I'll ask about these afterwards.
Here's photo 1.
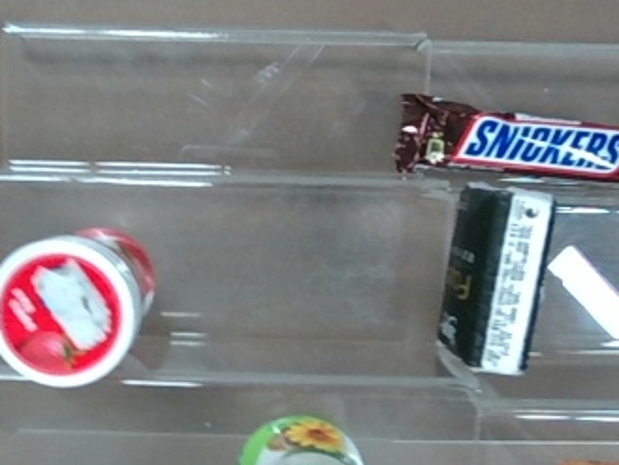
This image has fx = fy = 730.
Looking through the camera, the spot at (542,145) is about 15.6 inches away.
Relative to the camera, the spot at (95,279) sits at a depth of 10.0 inches.
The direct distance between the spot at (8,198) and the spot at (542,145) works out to 11.8 inches.
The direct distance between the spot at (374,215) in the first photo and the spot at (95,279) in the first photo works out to 8.5 inches.
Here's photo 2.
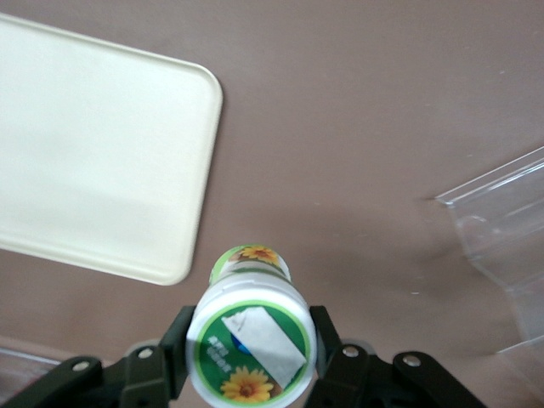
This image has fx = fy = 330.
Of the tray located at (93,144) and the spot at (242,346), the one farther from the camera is the tray located at (93,144).
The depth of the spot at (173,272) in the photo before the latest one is 16.8 inches.
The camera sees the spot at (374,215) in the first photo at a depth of 17.2 inches.
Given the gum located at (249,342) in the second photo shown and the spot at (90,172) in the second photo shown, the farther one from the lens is the spot at (90,172) in the second photo shown.
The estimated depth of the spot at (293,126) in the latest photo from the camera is 14.9 inches.
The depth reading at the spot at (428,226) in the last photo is 15.9 inches.
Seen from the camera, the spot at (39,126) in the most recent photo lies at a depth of 15.0 inches.
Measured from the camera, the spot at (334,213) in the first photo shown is 17.1 inches away.
